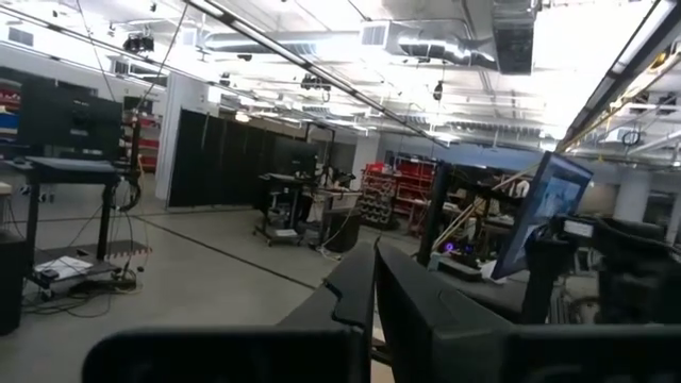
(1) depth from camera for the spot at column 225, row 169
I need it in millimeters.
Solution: roughly 5591 mm
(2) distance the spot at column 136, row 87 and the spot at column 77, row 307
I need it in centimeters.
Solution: roughly 361.2 cm
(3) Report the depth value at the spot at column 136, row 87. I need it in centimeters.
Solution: roughly 498.1 cm
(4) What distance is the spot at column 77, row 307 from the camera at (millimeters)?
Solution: roughly 2496 mm
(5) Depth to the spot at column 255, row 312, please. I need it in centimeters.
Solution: roughly 280.7 cm
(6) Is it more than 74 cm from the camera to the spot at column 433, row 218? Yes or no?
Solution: yes
